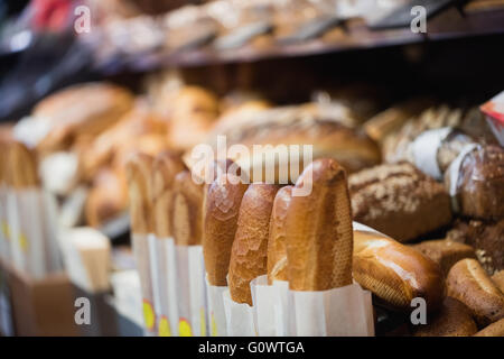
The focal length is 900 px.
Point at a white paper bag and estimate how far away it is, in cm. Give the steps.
Location: (167, 287)
Endpoints: (166, 238), (168, 336)
Span in the image = √((168 - 166)² + (336 - 238)²) = 98 px
Physical span ≈ 14.1 cm
Depth = focal length · physical span / span in the image = 900 · 14.1 / 98 = 129.5 cm
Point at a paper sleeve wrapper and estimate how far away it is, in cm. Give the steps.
Location: (311, 311)
Endpoints: (253, 306), (372, 315)
Span in the image = √((372 - 253)² + (315 - 306)²) = 119 px
Physical span ≈ 13.3 cm
Depth = focal length · physical span / span in the image = 900 · 13.3 / 119 = 100.6 cm
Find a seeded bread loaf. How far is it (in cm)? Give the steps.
Location: (399, 201)
Endpoints: (350, 187), (450, 214)
Span in the image = √((450 - 350)² + (214 - 187)²) = 104 px
Physical span ≈ 15.0 cm
Depth = focal length · physical span / span in the image = 900 · 15.0 / 104 = 129.8 cm
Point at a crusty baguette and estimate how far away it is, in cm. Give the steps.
Location: (319, 230)
Endpoints: (316, 290), (324, 158)
Span in the image = √((324 - 316)² + (290 - 158)²) = 132 px
Physical span ≈ 14.6 cm
Depth = focal length · physical span / span in the image = 900 · 14.6 / 132 = 99.5 cm
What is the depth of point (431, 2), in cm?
127.7
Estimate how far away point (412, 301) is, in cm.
105.7
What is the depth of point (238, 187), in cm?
113.7
